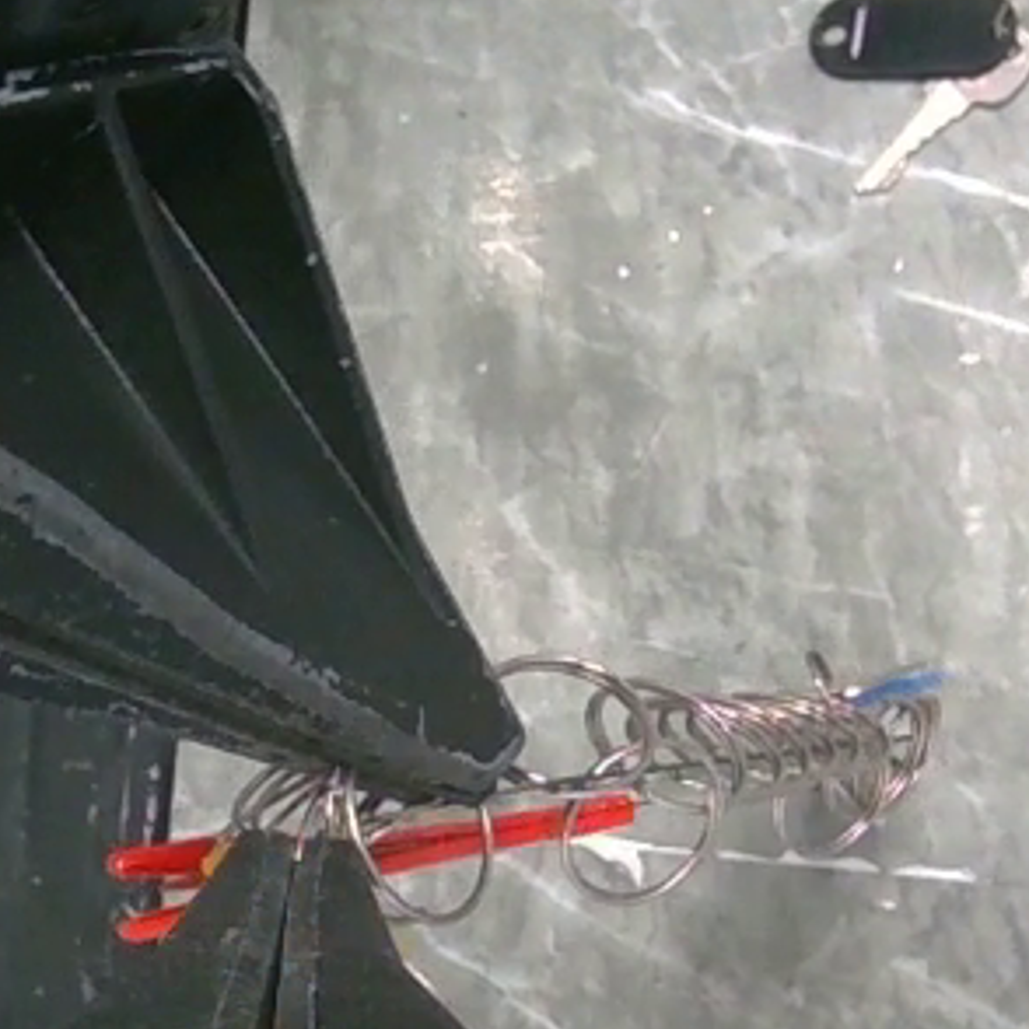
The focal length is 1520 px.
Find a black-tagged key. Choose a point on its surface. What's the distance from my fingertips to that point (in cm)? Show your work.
Where the fingertips would meet: pixel (293, 863), depth ≈ 14.9 cm
Black-tagged key: pixel (887, 33), depth ≈ 38.1 cm
Forward = object depth - fingertip depth = 38.1 - 14.9 = 23.2 cm
Right of the fingertips ≈ 14.0 cm
Down from the fingertips ≈ -18.0 cm
Total distance = √(forward² + right² + down²) = √(23.2² + 14.0² + (-18.0)²) = 32.5 cm
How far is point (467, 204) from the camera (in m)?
0.418
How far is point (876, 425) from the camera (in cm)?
37.5
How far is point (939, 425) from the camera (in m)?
0.370
